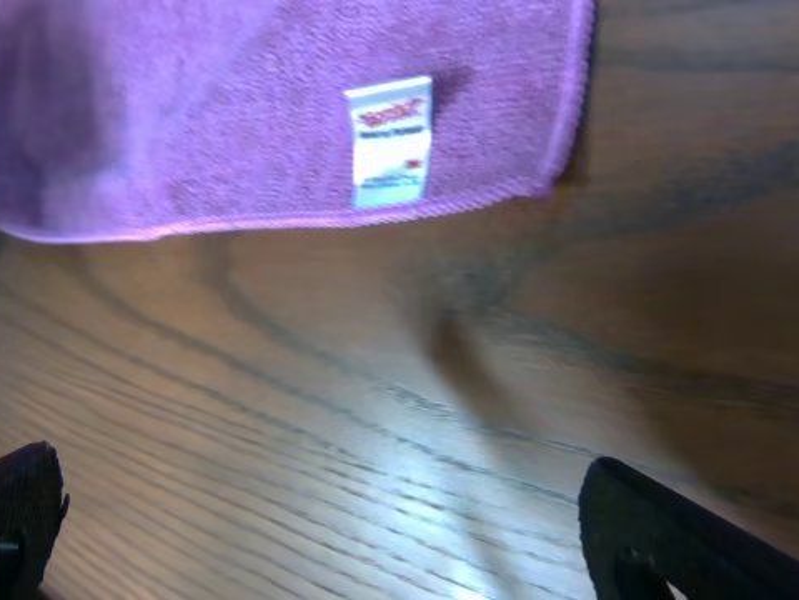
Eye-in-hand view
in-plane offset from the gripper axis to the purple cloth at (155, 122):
left: 6.2 cm and up: 4.7 cm
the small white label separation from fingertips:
9.8 cm
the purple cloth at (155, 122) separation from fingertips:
15.9 cm
